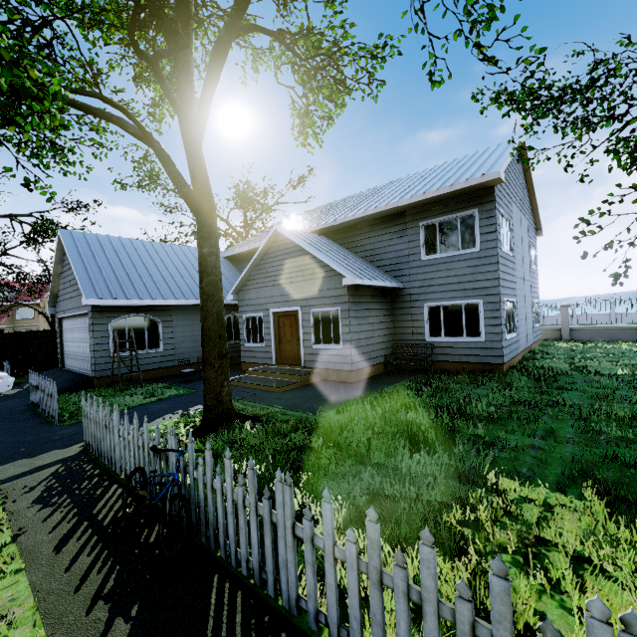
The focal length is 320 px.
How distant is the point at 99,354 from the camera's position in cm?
1207

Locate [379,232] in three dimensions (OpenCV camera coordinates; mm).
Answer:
(2483, -3493, 12922)

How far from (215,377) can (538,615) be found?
5906 mm

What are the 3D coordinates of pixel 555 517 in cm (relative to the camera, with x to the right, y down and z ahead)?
(247, 207, 332)

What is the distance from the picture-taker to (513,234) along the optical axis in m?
12.3

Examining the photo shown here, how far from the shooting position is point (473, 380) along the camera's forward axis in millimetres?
9617

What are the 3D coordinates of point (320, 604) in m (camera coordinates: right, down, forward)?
(0.02, 2.29, 2.55)

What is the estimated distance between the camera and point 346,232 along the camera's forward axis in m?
14.0

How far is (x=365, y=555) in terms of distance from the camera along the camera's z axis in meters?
2.88

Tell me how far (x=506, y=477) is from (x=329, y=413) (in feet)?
12.7

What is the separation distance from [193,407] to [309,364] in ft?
14.2

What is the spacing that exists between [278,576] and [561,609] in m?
2.28

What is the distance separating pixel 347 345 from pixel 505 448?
5951mm

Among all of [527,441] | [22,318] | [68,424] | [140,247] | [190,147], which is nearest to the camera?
[527,441]

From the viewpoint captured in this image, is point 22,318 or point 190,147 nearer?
point 190,147

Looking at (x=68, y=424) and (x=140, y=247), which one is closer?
(x=68, y=424)

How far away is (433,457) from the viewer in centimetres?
475

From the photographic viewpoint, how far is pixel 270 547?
2.74 metres

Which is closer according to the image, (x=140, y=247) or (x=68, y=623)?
(x=68, y=623)

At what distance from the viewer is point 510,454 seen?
4789mm

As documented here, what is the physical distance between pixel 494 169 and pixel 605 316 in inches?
1546

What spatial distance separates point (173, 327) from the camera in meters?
14.3

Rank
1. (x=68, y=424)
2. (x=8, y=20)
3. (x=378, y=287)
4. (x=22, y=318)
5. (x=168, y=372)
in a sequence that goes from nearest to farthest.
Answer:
(x=8, y=20)
(x=68, y=424)
(x=378, y=287)
(x=168, y=372)
(x=22, y=318)
